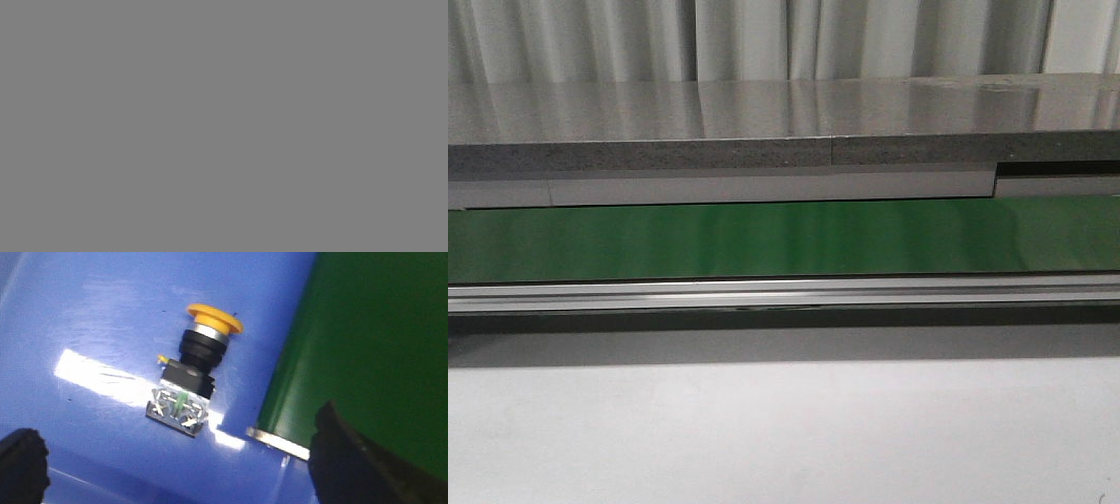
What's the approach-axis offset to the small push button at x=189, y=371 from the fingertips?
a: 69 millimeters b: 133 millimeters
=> b: 133 millimeters
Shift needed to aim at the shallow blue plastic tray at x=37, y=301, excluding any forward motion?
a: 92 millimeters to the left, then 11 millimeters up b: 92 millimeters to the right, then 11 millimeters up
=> a: 92 millimeters to the left, then 11 millimeters up
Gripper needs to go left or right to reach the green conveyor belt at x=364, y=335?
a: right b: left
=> a: right
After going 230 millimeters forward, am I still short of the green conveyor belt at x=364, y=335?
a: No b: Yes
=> a: No
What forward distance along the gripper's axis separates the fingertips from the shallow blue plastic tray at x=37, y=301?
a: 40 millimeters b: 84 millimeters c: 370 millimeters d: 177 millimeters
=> d: 177 millimeters
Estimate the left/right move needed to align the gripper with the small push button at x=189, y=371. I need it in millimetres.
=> 8 millimeters to the right
